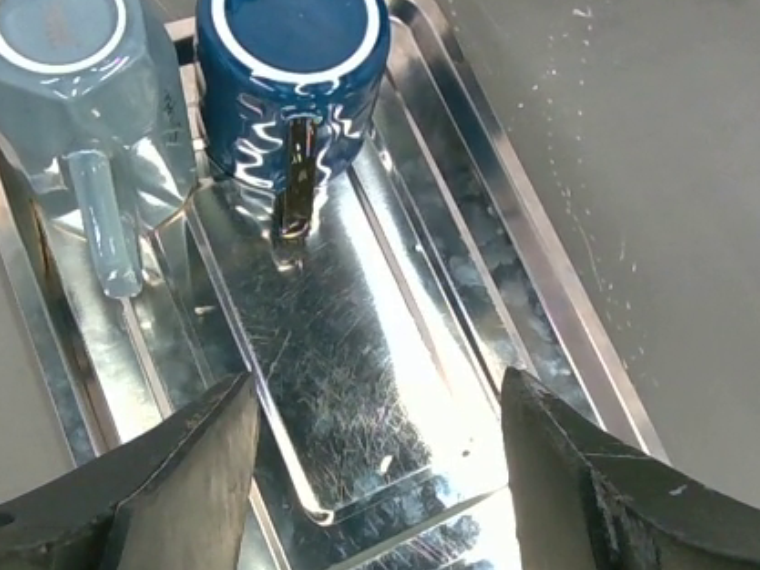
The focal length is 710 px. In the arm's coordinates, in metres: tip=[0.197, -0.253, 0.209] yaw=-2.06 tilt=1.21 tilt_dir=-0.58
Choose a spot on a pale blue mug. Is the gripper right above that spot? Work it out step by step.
Pale blue mug: at (71, 40)
Going straight down, the gripper lands at: (293, 470)
Error right in the picture ~ -0.092 m
Error up in the picture ~ 0.133 m
Picture right, in the arm's axes = (cos(yaw), sin(yaw)) = (cos(-2.06), sin(-2.06)) = (-0.470, -0.883)
Picture up, in the arm's axes = (-sin(yaw), cos(yaw)) = (0.883, -0.470)
Move = error right * picture right + error up * picture up = -0.092 * (-0.470, -0.883) + 0.133 * (0.883, -0.470) = (0.161, 0.019) m
Goal = tip + move = (0.197, -0.253) + (0.161, 0.019) = (0.358, -0.234) m
Distance to move = sqrt(0.161**2 + 0.019**2) = 0.162 m
Lined up (within 0.02 m)? 0.162 >= 0.02, so no
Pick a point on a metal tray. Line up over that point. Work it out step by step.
Metal tray: at (544, 314)
Going straight down, the gripper lands at: (293, 470)
Error right in the picture ~ 0.129 m
Error up in the picture ~ 0.082 m
Picture right, in the arm's axes = (cos(yaw), sin(yaw)) = (cos(-2.06), sin(-2.06)) = (-0.470, -0.883)
Picture up, in the arm's axes = (-sin(yaw), cos(yaw)) = (0.883, -0.470)
Move = error right * picture right + error up * picture up = 0.129 * (-0.470, -0.883) + 0.082 * (0.883, -0.470) = (0.012, -0.152) m
Goal = tip + move = (0.197, -0.253) + (0.012, -0.152) = (0.209, -0.405) m
Distance to move = sqrt(0.012**2 + (-0.152)**2) = 0.152 m
Lined up before the move (within 0.02 m)? 0.152 >= 0.02, so no
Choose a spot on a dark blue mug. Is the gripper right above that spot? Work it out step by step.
Dark blue mug: at (296, 33)
Going straight down, the gripper lands at: (293, 470)
Error right in the picture ~ -0.013 m
Error up in the picture ~ 0.169 m
Picture right, in the arm's axes = (cos(yaw), sin(yaw)) = (cos(-2.06), sin(-2.06)) = (-0.470, -0.883)
Picture up, in the arm's axes = (-sin(yaw), cos(yaw)) = (0.883, -0.470)
Move = error right * picture right + error up * picture up = -0.013 * (-0.470, -0.883) + 0.169 * (0.883, -0.470) = (0.155, -0.068) m
Goal = tip + move = (0.197, -0.253) + (0.155, -0.068) = (0.352, -0.321) m
Distance to move = sqrt(0.155**2 + (-0.068)**2) = 0.169 m
Lined up (within 0.02 m)? 0.169 >= 0.02, so no
